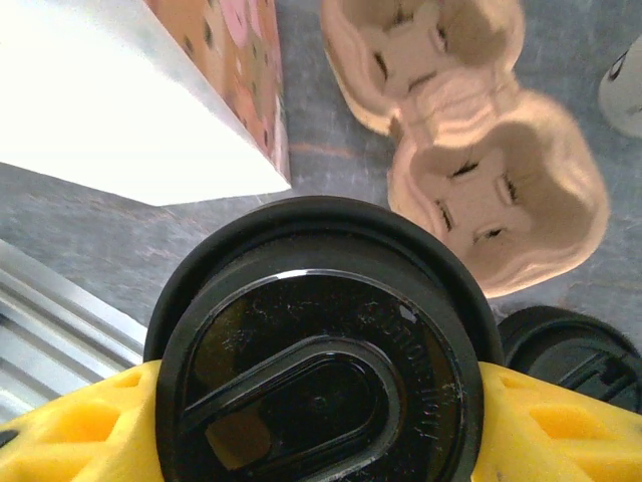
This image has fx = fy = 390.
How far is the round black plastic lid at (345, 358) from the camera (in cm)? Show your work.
Actual size ~ 6.5 cm
Edge pixels: (164, 358), (474, 358)
Apparent size = 474 - 164 = 310 px
Distance = focal length * actual size / apparent size = 390 * 6.5 / 310 = 8.2 cm
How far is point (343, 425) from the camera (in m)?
0.087
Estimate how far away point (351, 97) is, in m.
0.227
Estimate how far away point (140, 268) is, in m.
0.306
